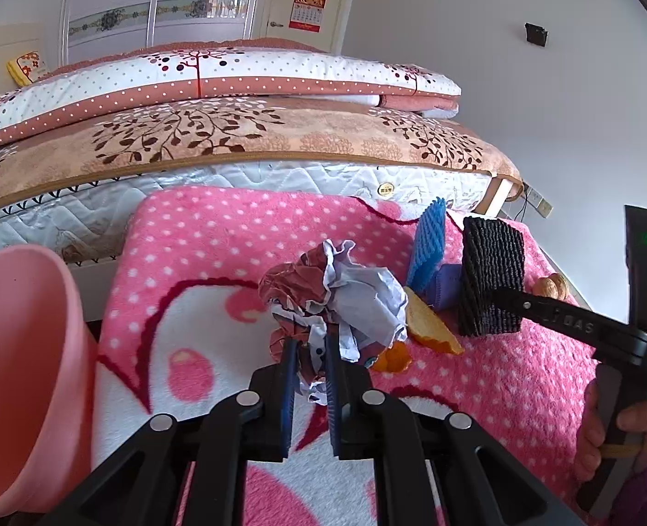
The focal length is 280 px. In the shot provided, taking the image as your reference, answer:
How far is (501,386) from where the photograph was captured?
0.589 feet

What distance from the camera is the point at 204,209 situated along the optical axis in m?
0.24

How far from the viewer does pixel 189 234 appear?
0.22 m

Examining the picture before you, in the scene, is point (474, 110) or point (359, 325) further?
point (474, 110)

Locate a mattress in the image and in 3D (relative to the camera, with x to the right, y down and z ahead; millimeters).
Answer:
(263,179), at (-106, -150, 486)

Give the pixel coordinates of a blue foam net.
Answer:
(429, 248)

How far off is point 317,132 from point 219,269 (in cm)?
38.6

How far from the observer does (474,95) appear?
1.53 m

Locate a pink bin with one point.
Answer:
(0, 373)

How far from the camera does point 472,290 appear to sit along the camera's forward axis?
0.651ft

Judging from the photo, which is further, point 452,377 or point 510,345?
point 510,345

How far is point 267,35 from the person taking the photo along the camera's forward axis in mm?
2350

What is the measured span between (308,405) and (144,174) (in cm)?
41.5

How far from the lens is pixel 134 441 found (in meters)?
0.05

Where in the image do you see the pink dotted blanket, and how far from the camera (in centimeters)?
[198, 244], 21.6 centimeters

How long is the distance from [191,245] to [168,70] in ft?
1.73

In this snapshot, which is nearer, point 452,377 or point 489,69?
point 452,377

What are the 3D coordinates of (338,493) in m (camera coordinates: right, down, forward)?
(0.009, 0.121, 0.113)

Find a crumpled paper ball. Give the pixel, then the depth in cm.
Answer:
(337,294), 13.3 cm

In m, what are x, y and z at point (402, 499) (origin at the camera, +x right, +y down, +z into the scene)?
(0.016, 0.046, 0.040)

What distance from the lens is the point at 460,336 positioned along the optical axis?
8.28 inches

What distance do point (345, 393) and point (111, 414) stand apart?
0.13 meters
